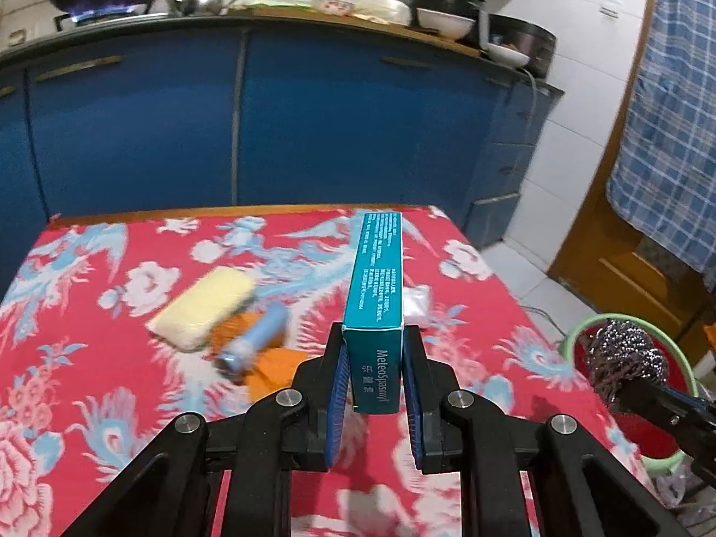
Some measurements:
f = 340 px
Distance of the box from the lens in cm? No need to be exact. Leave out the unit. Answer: 10
